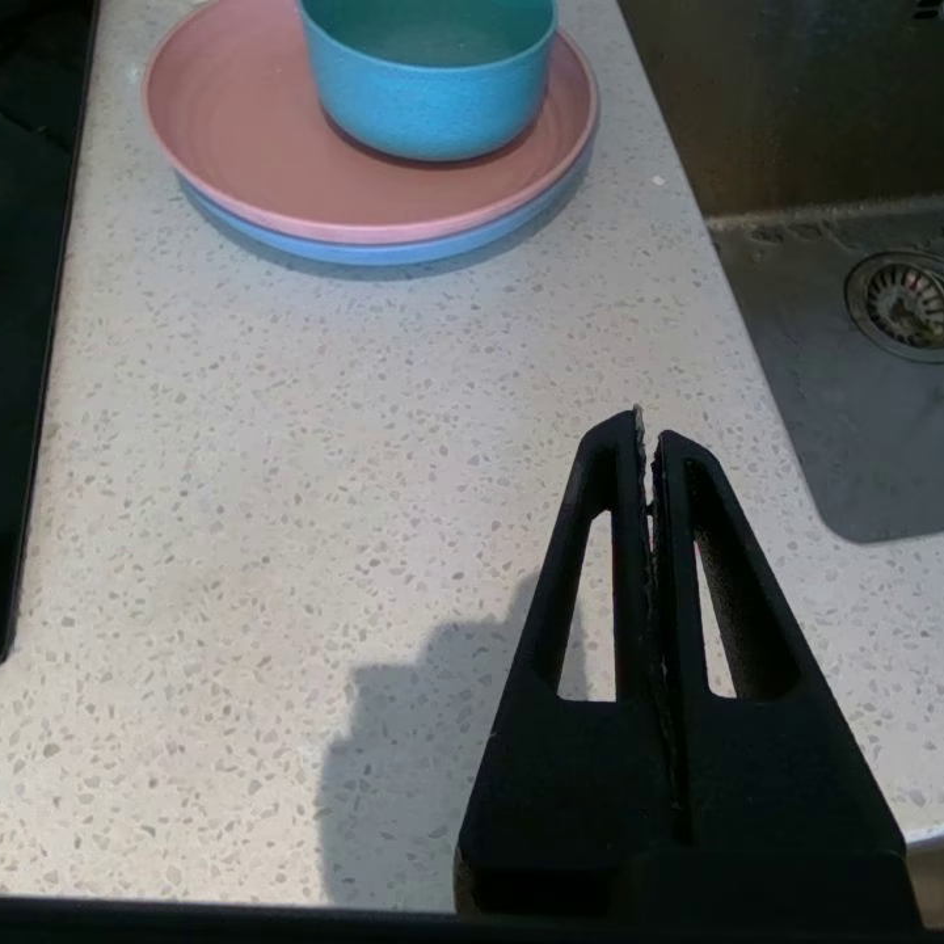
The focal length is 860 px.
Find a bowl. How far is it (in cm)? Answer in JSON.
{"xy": [400, 106], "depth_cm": 33.8}
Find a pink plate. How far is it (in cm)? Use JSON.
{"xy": [255, 146], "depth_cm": 35.9}
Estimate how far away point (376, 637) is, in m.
0.26
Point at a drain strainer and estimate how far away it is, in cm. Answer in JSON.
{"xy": [913, 296], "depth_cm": 65.8}
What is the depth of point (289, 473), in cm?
28.6
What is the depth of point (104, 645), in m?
0.25
